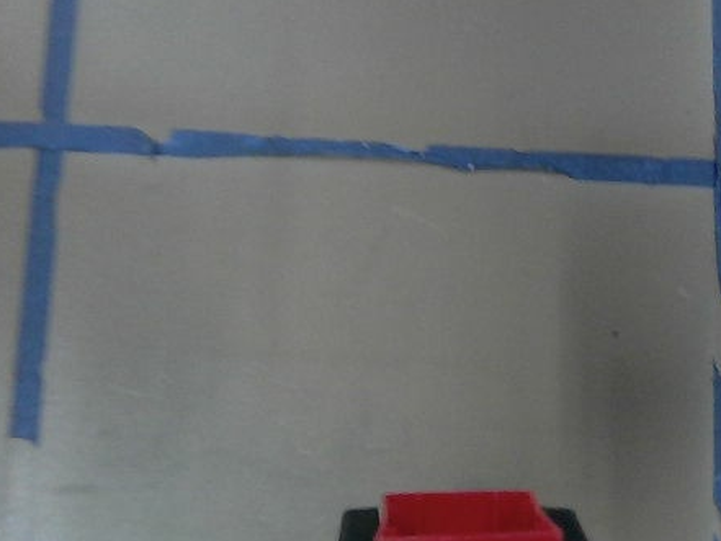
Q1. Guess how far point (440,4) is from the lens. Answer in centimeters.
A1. I'd say 27.3 centimeters.

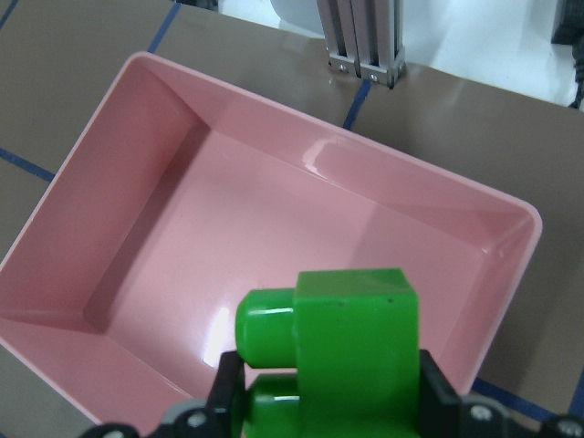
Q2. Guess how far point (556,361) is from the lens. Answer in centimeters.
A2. I'd say 31.1 centimeters.

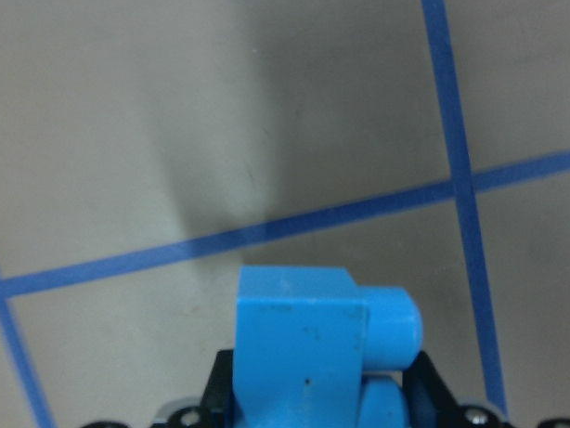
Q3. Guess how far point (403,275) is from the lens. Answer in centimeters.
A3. I'd say 21.5 centimeters.

